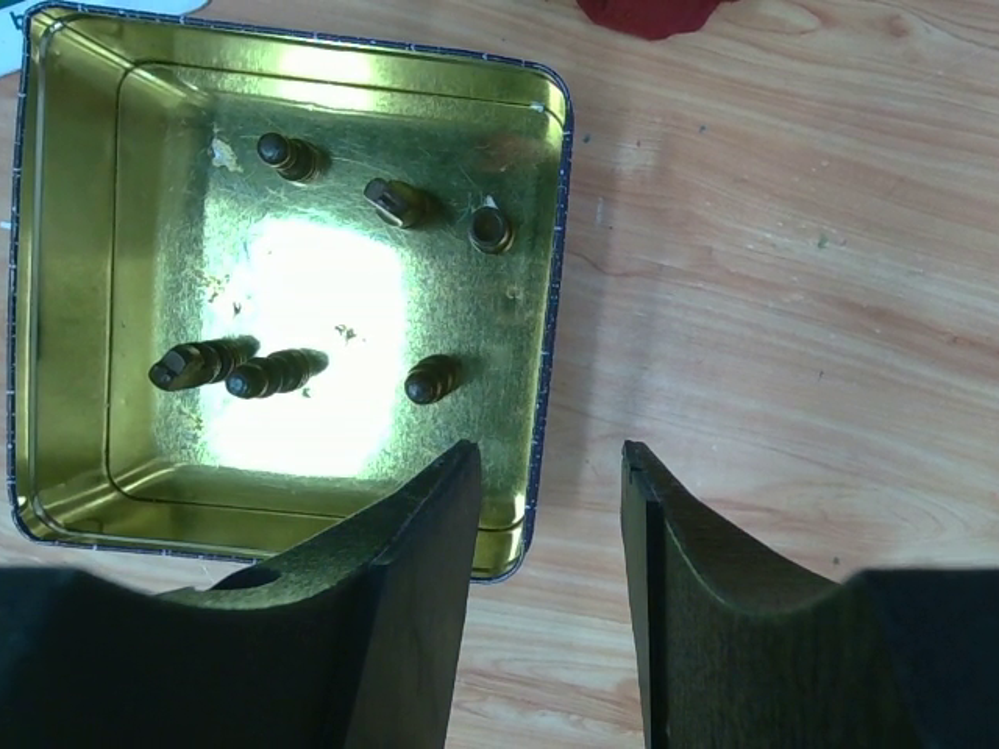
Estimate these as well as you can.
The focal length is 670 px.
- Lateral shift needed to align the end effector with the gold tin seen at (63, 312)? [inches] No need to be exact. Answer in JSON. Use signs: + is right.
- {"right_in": -7}
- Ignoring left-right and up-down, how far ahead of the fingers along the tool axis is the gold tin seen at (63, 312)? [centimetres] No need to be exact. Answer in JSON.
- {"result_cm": 8}
